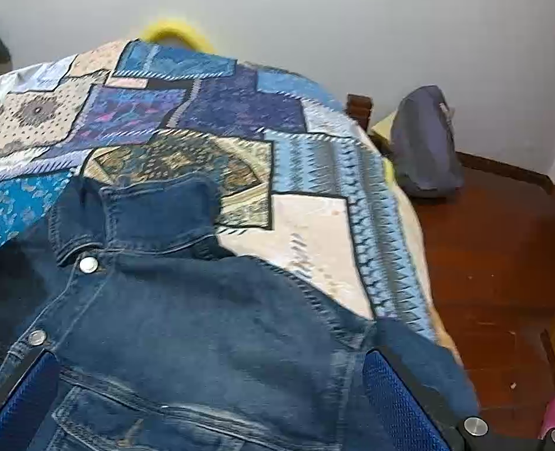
So which is further, the point at <96, 319> or the point at <322, 394>? Return JSON.
Answer: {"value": "point at <96, 319>"}
Which has the lower depth value, the point at <155, 266> or the point at <115, 79>? Return JSON.
Answer: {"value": "point at <155, 266>"}
Can you tell how far the point at <62, 436> is from the camera, in metres? A rough figure will do. Return JSON.
Answer: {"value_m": 0.19}
Between the point at <96, 319> and the point at <155, 266>, what's the distance, in metres? A rough figure will do. Return JSON.
Answer: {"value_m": 0.07}
